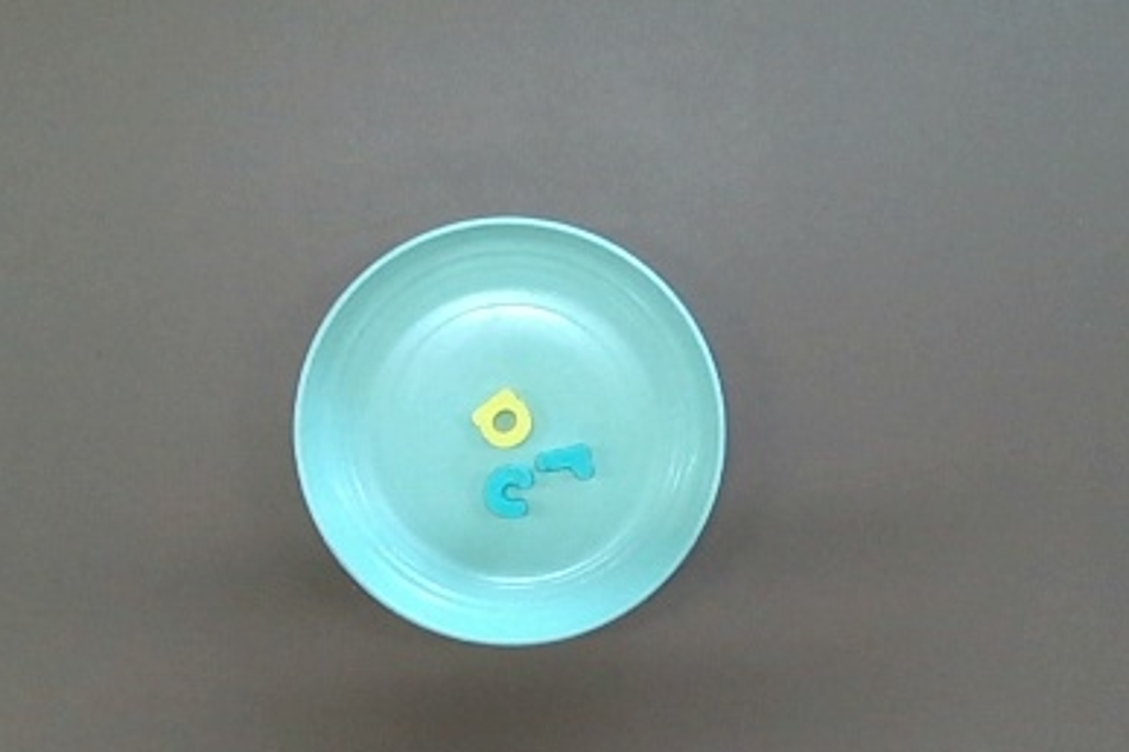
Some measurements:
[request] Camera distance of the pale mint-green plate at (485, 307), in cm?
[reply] 52.7
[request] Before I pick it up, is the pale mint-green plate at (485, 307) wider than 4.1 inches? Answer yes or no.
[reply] yes
